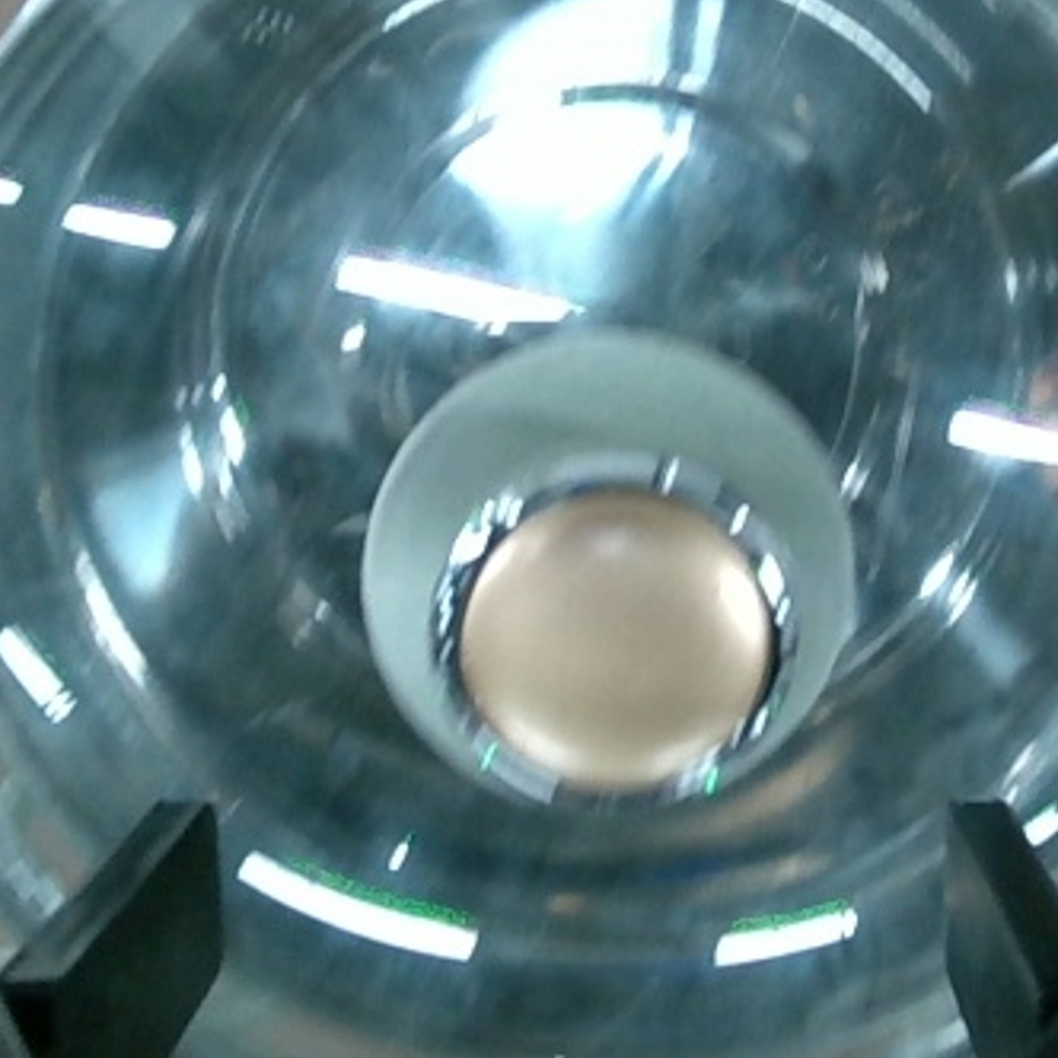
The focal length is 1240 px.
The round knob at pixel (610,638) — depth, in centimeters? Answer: The camera is 15.2 cm from the round knob at pixel (610,638).
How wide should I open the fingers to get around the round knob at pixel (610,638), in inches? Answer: 1.5 in wide.
